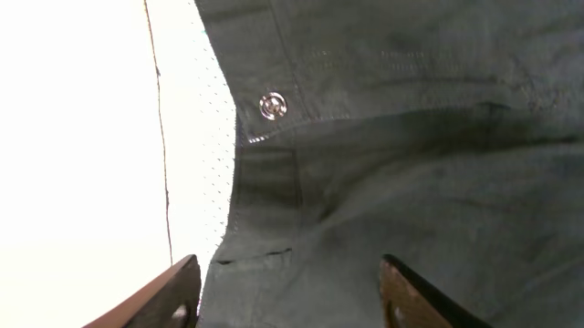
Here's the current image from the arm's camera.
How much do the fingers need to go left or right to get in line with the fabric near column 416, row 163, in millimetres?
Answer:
right: 84
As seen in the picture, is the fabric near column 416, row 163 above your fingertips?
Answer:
yes
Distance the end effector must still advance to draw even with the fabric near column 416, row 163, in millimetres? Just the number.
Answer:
108
